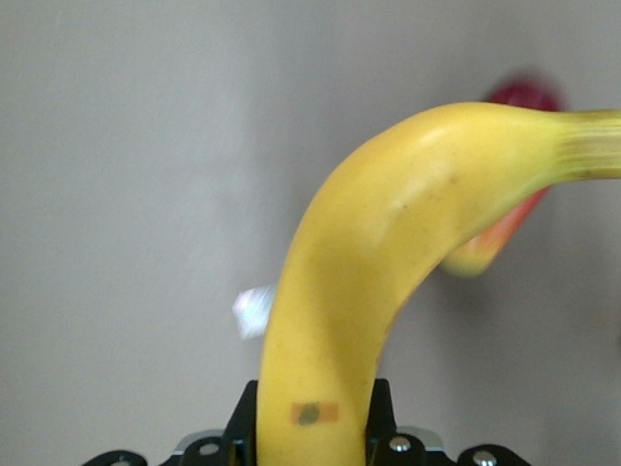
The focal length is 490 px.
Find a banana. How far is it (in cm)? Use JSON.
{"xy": [440, 175], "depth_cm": 11.1}
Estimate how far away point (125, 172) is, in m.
0.30
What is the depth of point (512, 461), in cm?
10.8
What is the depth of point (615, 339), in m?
0.34
